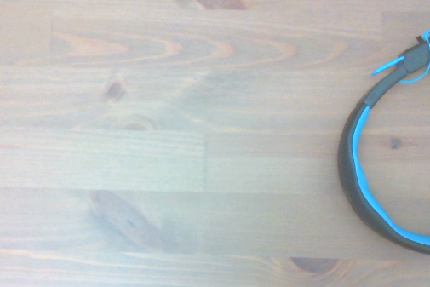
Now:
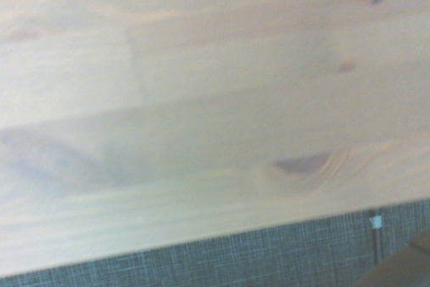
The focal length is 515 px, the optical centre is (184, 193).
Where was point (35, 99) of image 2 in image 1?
[130, 171]
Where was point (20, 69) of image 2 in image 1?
[125, 149]
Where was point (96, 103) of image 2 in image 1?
[172, 181]
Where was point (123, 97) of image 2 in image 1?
[192, 180]
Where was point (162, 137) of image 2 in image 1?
[214, 215]
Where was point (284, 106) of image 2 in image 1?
[312, 211]
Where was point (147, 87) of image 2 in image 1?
[211, 177]
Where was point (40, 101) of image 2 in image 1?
[133, 173]
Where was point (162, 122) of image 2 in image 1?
[216, 204]
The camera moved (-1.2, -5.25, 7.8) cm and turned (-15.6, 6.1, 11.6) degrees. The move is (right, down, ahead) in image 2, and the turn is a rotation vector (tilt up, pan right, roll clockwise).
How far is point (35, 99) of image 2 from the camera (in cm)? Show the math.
Same point in image 1: (130, 171)
Lens distortion: small
With the camera's turn undone = (130, 171) rotated by (15.6, -6.1, -11.6) degrees = (51, 43)
Shift in y = 43 - 99 = -56 px
Pixels from centre = 43 - 193 = -150 px
Depth = (focal length * move down - pixels from centre * move ahead) / shift = (515 * (-5.25) - (-150) * 7.8) / (-56) = (-2703.75 - (-1170)) / (-56) = -1533.75 / (-56) = 27.4 cm
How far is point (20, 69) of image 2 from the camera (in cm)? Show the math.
Same point in image 1: (125, 149)
Lens distortion: small
With the camera's turn undone = (125, 149) rotated by (15.6, -6.1, -11.6) degrees = (40, 19)
Shift in y = 19 - 69 = -50 px
Pixels from centre = 19 - 193 = -174 px
Depth = (focal length * move down - pixels from centre * move ahead) / shift = (515 * (-5.25) - (-174) * 7.8) / (-50) = (-2703.75 - (-1357.2)) / (-50) = -1346.55 / (-50) = 26.9 cm
